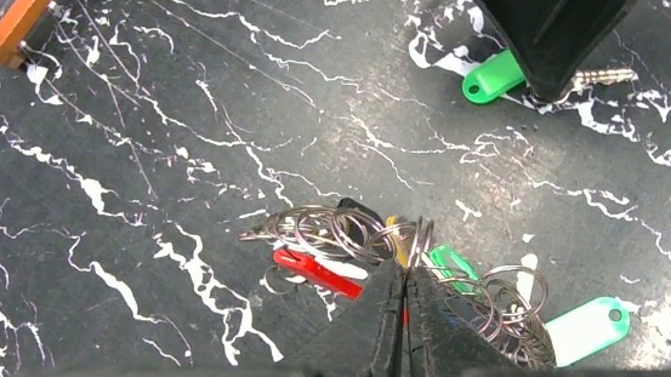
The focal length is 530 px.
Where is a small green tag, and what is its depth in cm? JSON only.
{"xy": [591, 327], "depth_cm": 25.4}
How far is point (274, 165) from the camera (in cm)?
31.3
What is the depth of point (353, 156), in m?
0.303
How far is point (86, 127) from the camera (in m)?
0.351
